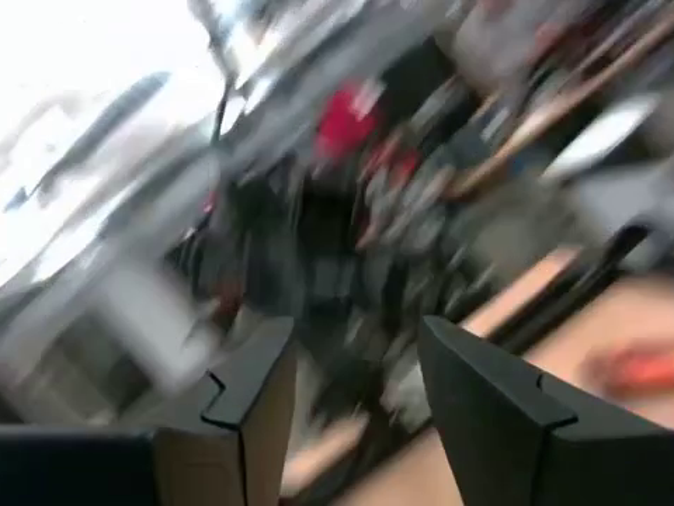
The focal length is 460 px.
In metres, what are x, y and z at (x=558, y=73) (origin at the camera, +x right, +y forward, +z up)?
(1.176, 2.472, 0.955)

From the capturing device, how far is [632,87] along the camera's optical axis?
2551 mm

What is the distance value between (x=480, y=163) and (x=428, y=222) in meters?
0.363

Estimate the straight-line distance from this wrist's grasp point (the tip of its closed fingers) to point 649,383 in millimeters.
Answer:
438

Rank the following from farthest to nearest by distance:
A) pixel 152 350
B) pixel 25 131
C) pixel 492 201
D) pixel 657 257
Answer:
pixel 152 350, pixel 25 131, pixel 492 201, pixel 657 257

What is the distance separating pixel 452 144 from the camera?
216.6 centimetres

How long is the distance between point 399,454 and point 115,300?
3.678 metres

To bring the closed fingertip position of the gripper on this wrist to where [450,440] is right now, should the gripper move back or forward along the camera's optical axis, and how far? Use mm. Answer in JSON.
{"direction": "back", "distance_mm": 21}

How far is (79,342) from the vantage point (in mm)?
3791

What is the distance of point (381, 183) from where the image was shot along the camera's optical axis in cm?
221.5

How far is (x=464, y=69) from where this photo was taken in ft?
8.729

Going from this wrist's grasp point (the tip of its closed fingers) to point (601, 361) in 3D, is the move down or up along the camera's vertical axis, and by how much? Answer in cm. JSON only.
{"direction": "down", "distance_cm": 9.1}

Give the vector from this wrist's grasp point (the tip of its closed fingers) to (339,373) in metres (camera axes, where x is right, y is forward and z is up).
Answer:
(-0.003, 0.473, -0.135)

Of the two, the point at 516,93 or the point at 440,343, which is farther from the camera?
the point at 516,93

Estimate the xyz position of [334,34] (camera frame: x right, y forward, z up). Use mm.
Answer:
(-17, 3000, 1444)

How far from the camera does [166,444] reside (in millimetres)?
35

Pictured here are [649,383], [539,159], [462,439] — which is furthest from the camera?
[539,159]

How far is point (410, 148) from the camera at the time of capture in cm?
225.4

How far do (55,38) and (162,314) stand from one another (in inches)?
85.13

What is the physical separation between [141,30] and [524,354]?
3203 millimetres

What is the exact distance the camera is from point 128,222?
3.513 m

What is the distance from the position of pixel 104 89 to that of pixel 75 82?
19.2 centimetres

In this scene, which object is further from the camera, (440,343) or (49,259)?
(49,259)

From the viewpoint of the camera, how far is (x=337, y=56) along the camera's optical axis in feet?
9.978

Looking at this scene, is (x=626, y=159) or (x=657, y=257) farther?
(x=626, y=159)

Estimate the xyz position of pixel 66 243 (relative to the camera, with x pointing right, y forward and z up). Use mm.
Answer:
(-2140, 3460, 72)

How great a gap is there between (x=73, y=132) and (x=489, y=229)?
2862 mm
